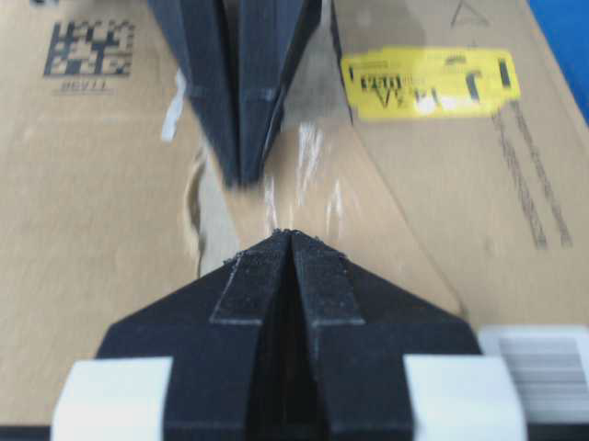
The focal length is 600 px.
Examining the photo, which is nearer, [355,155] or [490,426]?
[490,426]

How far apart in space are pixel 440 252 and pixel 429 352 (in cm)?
8.9

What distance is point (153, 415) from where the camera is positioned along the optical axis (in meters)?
0.08

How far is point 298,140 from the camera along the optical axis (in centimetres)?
18.6

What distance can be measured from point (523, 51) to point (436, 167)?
0.07 m

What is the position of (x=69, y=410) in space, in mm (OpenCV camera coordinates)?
(-29, 24, 78)

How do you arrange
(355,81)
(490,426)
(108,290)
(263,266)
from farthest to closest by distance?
(355,81) → (108,290) → (263,266) → (490,426)

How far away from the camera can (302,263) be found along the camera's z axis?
12.9 centimetres

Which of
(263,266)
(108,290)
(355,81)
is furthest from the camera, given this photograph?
(355,81)

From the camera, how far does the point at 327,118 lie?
0.19m

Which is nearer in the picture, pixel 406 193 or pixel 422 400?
pixel 422 400

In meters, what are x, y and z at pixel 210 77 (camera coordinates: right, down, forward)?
(-0.021, -0.040, 0.160)

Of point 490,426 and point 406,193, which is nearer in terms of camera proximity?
point 490,426

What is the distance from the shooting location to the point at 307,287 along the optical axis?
0.366 ft

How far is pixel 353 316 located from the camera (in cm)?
10.0

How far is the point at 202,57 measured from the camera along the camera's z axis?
158 mm

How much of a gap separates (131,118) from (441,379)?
152 mm

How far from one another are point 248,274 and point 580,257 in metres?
0.11

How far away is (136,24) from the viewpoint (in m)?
0.22

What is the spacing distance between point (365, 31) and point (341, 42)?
0.01m

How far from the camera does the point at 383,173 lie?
0.605ft

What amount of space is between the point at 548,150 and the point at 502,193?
28mm

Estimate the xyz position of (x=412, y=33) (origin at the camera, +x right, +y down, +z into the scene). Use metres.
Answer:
(0.044, -0.070, 0.214)
